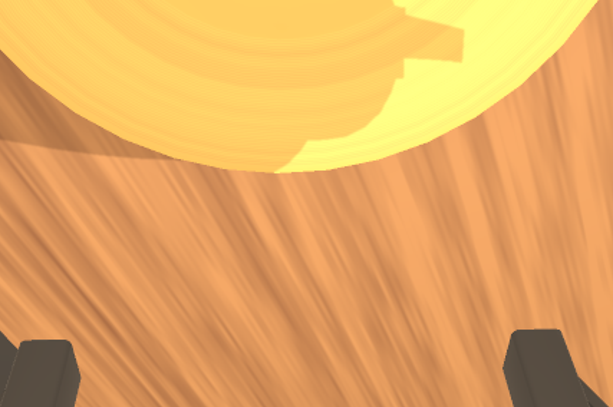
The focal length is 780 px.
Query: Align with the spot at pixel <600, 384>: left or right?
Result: right
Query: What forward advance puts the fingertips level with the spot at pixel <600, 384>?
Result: approx. 0.16 m
